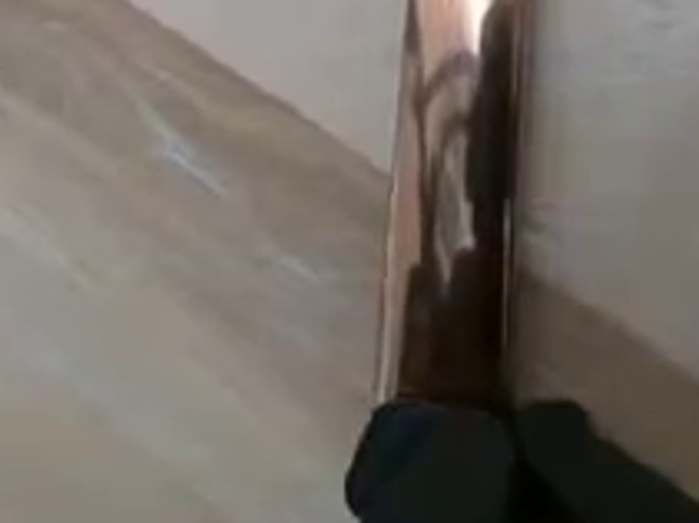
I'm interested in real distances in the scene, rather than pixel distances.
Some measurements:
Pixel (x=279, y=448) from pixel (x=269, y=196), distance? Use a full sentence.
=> The distance of pixel (x=279, y=448) from pixel (x=269, y=196) is about 0.025 m.
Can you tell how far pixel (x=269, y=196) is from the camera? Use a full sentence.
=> The camera is separated from pixel (x=269, y=196) by 0.109 m.
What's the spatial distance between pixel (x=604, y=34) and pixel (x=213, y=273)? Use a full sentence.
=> The straight-line distance between pixel (x=604, y=34) and pixel (x=213, y=273) is 0.045 m.
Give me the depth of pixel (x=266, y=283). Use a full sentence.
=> Pixel (x=266, y=283) sits 0.108 m from the camera.
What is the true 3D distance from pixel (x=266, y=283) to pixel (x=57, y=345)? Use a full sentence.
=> Measured point to point, pixel (x=266, y=283) and pixel (x=57, y=345) are 0.030 m apart.
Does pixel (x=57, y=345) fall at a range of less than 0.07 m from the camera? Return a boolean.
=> False
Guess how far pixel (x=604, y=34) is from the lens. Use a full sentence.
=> The photo places pixel (x=604, y=34) at a depth of 0.099 m.
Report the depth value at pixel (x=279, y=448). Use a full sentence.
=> The estimated depth of pixel (x=279, y=448) from the camera is 0.108 m.
